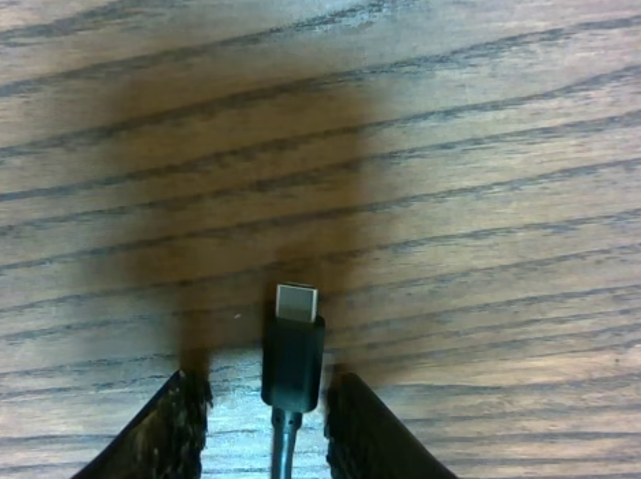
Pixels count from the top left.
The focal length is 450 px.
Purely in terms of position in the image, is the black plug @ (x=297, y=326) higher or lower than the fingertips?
higher
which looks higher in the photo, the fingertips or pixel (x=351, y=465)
the fingertips
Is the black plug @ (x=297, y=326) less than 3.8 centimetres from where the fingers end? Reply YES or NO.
YES
